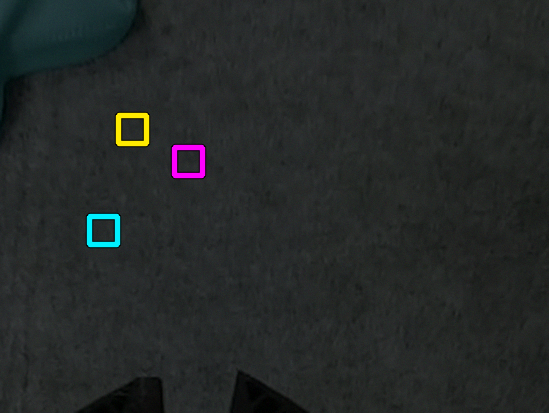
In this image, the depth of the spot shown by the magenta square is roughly 29.3 centimetres.
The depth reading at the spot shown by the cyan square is 28.9 centimetres.
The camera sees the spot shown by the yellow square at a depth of 29.3 centimetres.
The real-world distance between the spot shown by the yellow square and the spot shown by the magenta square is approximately 2.5 centimetres.
